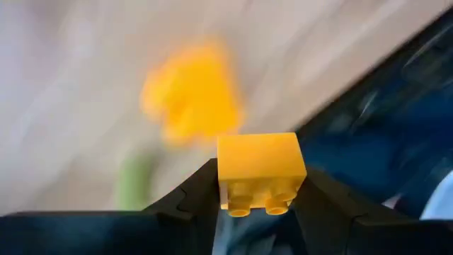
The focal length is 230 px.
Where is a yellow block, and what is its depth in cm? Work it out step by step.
Position in the image: (262, 166)
Endpoints: (218, 176), (305, 172)
Apparent span = √((305 − 218)² + (176 − 172)²) = 87 px
Actual span ≈ 3.2 cm
Distance = focal length × actual span ÷ apparent span = 230 × 3.2 ÷ 87 = 8.5 cm
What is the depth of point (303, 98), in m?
0.235
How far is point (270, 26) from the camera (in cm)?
17.7
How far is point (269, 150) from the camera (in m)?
0.087
